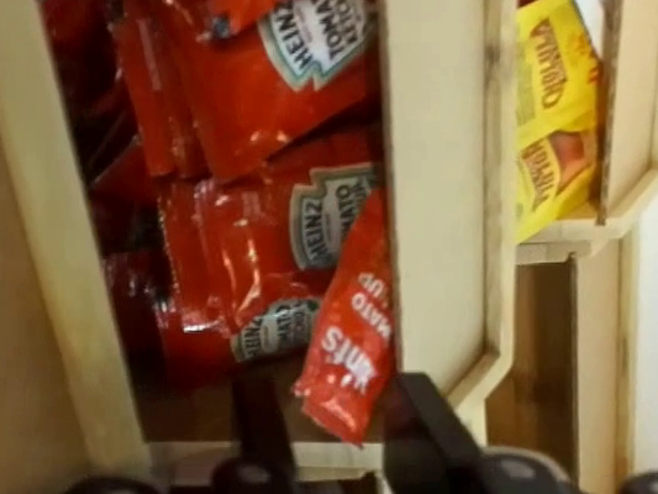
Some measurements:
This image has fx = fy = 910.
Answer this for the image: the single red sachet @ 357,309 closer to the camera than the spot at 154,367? yes
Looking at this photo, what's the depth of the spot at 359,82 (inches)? 7.2 inches
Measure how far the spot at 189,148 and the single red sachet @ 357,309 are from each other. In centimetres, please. 4.8 centimetres
